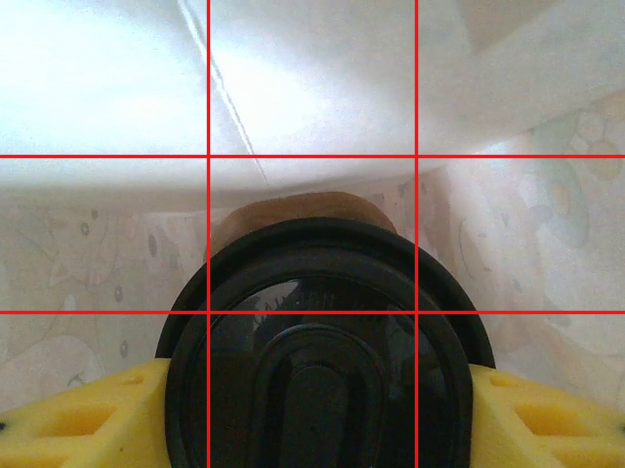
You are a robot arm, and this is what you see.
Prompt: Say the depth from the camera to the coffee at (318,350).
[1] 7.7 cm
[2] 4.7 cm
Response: 1

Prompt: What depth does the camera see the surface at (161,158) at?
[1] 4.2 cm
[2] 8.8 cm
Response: 2

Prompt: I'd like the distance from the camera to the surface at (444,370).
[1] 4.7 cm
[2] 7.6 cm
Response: 2

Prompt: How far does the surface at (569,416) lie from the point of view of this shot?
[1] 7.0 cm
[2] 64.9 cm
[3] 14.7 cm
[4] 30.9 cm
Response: 1

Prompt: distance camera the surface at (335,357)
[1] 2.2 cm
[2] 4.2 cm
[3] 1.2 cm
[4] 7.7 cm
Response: 4

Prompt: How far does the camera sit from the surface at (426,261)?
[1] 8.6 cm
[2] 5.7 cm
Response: 1

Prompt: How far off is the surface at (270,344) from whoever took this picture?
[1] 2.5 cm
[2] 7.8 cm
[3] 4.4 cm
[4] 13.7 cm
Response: 2

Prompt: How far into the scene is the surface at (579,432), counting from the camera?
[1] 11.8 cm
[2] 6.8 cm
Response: 2

